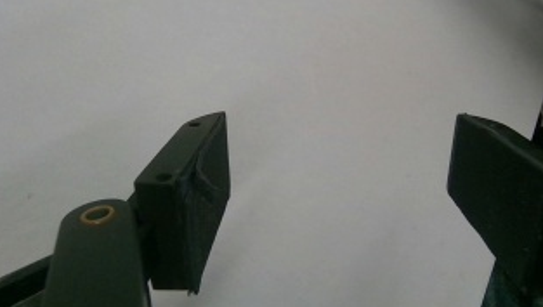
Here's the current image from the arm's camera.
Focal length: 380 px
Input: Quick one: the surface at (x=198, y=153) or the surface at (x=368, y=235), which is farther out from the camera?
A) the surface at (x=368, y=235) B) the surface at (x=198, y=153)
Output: A) the surface at (x=368, y=235)
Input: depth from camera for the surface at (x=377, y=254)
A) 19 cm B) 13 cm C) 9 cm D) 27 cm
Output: A) 19 cm
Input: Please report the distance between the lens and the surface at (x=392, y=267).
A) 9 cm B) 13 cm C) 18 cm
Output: C) 18 cm
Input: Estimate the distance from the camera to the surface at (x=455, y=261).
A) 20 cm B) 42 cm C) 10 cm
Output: A) 20 cm
